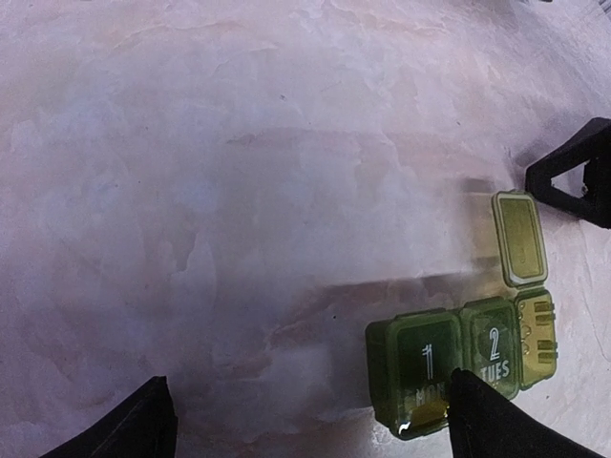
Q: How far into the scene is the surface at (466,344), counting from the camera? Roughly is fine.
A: Somewhere near 10 centimeters.
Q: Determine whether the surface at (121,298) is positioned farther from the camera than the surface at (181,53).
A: no
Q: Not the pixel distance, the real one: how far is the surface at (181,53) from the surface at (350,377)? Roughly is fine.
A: Roughly 15 centimeters in a straight line.
